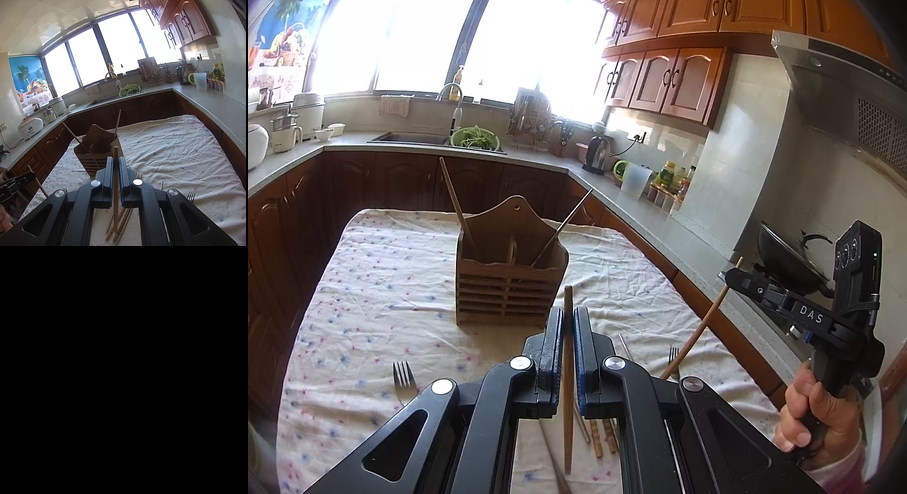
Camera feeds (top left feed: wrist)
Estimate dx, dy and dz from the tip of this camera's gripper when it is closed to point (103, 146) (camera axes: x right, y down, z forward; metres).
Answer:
(-0.059, 0.038, 0.264)

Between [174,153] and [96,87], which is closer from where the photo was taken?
[174,153]

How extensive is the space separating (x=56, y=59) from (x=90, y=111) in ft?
5.173

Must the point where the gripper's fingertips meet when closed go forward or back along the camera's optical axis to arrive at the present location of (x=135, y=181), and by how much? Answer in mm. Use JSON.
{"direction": "back", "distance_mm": 51}

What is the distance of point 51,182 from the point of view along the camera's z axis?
412 mm

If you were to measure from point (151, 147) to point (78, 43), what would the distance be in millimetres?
2271

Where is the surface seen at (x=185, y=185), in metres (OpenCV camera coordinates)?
(0.183, 0.174, 0.262)

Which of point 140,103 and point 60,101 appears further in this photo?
point 60,101

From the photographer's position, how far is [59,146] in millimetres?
1267

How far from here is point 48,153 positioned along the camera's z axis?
1.065 metres

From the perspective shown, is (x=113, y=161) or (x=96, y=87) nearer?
(x=113, y=161)

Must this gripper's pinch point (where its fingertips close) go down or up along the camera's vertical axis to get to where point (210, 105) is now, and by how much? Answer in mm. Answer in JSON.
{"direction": "up", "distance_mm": 152}

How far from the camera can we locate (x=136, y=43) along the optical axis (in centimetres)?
163.7

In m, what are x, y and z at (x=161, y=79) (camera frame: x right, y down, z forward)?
(0.545, -0.624, 1.510)

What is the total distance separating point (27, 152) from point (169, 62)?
89.21 inches

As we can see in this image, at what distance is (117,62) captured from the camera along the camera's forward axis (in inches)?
71.05

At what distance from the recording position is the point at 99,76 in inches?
77.57

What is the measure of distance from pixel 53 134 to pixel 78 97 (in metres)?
0.978

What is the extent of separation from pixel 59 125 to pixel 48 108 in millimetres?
532

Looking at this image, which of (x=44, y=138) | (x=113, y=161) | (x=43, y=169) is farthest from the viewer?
(x=44, y=138)

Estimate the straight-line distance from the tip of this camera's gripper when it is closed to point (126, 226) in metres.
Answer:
0.225

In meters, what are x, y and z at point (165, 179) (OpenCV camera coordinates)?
(0.135, 0.170, 0.310)

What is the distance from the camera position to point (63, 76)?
6.630ft

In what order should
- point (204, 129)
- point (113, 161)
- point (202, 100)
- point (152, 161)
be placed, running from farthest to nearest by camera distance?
point (202, 100) > point (204, 129) > point (152, 161) > point (113, 161)

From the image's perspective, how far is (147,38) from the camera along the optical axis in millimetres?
1568

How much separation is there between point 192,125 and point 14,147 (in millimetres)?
1798

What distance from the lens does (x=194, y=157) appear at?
13.44 inches
